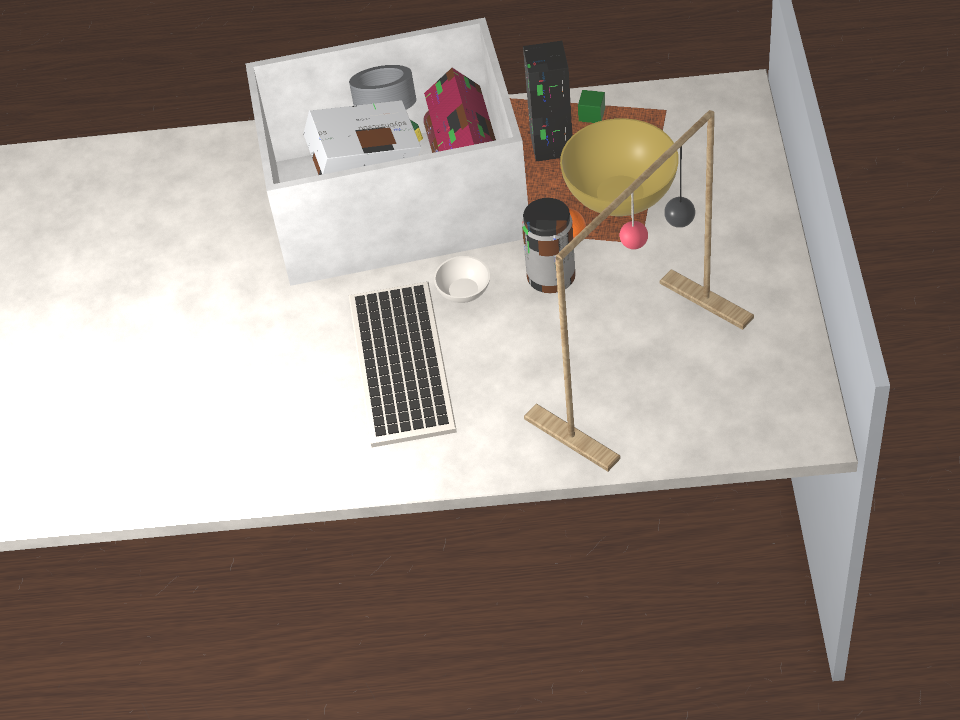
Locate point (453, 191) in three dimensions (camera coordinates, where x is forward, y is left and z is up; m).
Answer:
(2.807, 0.042, 0.265)

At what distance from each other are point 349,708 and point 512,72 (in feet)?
5.402

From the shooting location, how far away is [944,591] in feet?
10.425

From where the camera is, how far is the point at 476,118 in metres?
2.891

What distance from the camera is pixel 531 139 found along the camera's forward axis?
306.1 centimetres

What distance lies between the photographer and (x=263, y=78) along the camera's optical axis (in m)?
2.933

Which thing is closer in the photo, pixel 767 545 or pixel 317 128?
pixel 317 128

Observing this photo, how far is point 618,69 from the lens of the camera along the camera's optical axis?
4103 millimetres

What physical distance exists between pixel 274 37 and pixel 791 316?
6.303ft

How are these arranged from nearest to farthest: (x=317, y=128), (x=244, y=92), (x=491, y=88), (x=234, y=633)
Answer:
(x=317, y=128)
(x=491, y=88)
(x=234, y=633)
(x=244, y=92)

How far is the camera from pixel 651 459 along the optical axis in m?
2.626

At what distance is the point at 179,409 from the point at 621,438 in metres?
0.683

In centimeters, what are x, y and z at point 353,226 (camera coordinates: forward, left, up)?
(282.3, 20.0, 21.1)

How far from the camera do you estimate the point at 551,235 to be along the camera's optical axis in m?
2.737

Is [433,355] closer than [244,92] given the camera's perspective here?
Yes

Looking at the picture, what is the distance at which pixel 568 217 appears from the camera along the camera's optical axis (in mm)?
2743

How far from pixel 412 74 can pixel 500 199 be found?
0.304 meters
